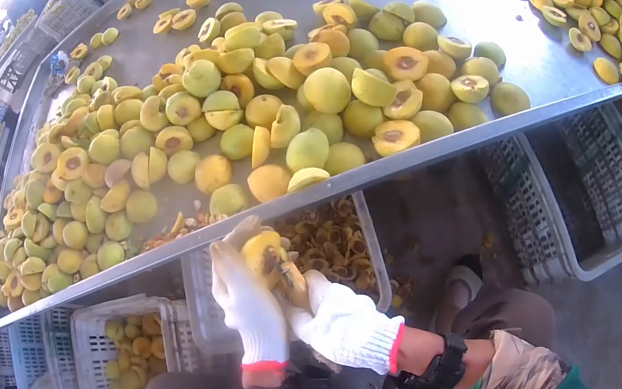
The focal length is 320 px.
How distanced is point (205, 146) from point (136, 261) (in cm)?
22.0

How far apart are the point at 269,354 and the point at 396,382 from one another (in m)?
0.127

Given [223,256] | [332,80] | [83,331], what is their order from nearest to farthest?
[223,256]
[332,80]
[83,331]

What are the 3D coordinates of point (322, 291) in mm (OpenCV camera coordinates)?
(11, 88, 279)

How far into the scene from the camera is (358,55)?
0.464 m

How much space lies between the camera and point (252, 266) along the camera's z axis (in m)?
0.296

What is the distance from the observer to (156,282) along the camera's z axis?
0.847 meters

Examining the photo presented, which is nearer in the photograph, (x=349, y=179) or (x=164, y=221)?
(x=349, y=179)

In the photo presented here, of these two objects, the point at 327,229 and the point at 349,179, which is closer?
the point at 349,179

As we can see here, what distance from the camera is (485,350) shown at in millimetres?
229

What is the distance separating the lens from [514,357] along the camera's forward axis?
21.4 centimetres

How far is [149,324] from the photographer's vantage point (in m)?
0.678

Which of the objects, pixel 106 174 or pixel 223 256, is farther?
pixel 106 174

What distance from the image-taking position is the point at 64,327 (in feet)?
2.284

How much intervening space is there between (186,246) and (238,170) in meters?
0.139

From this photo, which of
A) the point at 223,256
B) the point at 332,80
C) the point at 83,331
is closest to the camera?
the point at 223,256

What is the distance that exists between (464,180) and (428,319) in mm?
358

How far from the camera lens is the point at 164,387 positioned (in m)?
0.399

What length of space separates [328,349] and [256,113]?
32.8 cm

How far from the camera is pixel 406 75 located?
16.06 inches

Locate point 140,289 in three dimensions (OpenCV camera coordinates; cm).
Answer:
(-51.3, 27.6, 82.5)

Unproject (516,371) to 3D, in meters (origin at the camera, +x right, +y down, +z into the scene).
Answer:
(0.192, 0.151, 0.209)

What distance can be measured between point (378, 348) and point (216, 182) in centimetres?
31.2
